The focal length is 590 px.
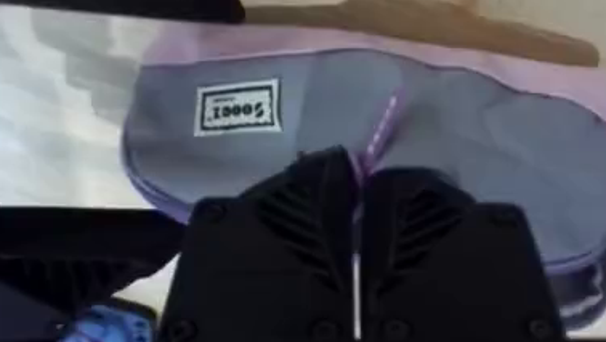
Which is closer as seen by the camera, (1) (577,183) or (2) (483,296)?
(2) (483,296)

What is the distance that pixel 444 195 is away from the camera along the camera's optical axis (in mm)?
153

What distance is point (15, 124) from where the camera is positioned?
0.362 m

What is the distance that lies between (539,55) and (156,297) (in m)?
0.323

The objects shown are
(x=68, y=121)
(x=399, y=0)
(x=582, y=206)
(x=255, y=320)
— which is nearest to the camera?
(x=255, y=320)

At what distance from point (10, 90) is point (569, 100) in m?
0.297

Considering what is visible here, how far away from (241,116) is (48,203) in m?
0.225

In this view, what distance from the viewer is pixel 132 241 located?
9.99 inches

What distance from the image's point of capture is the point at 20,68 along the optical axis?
33.2 centimetres

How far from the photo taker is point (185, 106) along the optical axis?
24.6 centimetres

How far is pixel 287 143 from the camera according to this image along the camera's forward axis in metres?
0.230

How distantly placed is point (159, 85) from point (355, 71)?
8.6 cm

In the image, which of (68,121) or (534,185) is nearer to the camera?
(534,185)

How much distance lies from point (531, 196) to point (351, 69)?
0.084 m

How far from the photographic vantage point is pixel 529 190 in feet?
0.699

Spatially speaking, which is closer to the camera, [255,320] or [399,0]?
[255,320]

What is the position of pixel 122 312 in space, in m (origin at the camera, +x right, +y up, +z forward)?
(-0.132, -0.103, 0.456)

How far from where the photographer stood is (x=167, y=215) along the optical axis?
0.245 metres

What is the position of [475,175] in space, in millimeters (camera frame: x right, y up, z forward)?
(64, -2, 215)

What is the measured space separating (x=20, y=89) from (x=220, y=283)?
0.266 m

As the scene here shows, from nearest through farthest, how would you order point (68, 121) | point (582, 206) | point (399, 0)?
1. point (582, 206)
2. point (399, 0)
3. point (68, 121)

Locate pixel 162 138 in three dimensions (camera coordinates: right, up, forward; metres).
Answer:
(-0.057, 0.013, 0.246)

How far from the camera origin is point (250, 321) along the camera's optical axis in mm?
117
